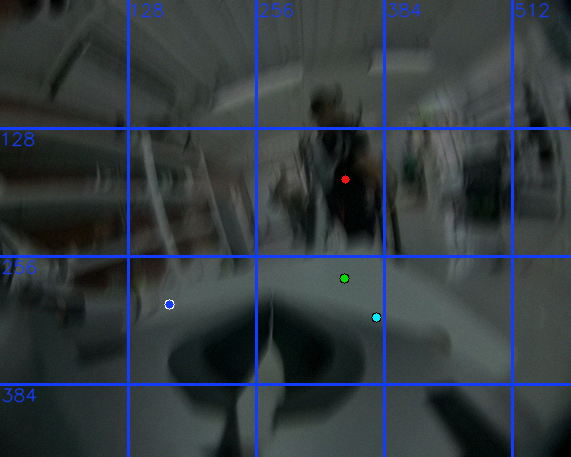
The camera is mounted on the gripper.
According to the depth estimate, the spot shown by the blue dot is 470 millimetres from the camera.
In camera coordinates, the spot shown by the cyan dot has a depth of 254 millimetres.
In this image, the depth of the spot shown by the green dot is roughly 420 millimetres.
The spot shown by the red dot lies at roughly 951 millimetres from the camera.
